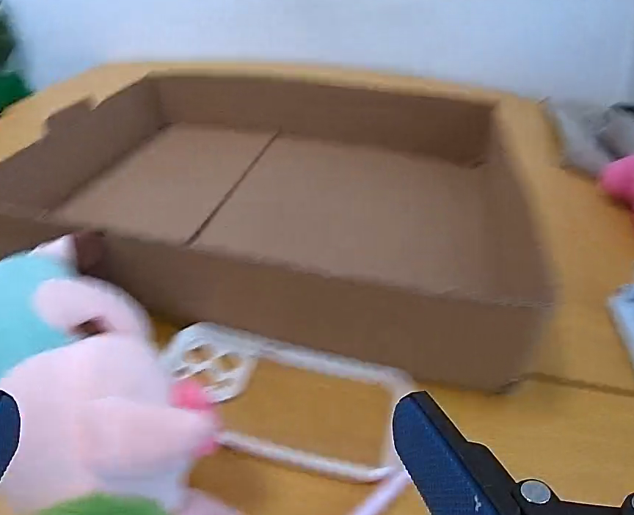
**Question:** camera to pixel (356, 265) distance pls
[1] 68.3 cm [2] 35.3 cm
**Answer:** [2]

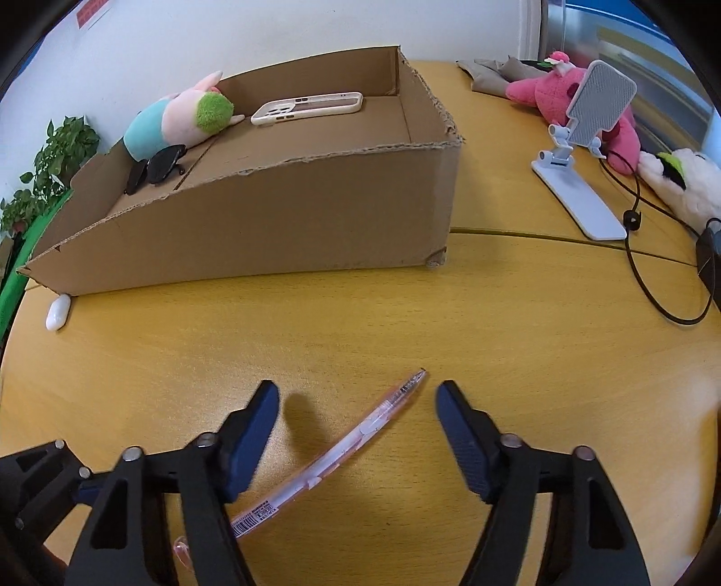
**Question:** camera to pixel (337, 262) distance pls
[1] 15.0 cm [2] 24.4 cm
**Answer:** [1]

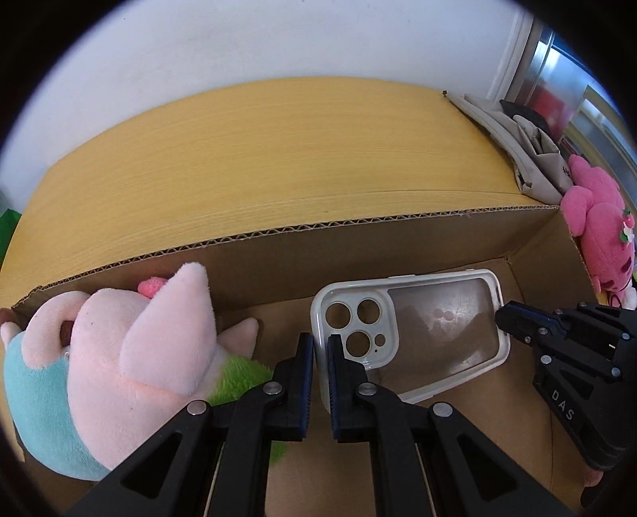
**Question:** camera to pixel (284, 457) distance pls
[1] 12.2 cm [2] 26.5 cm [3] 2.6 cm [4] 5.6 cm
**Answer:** [1]

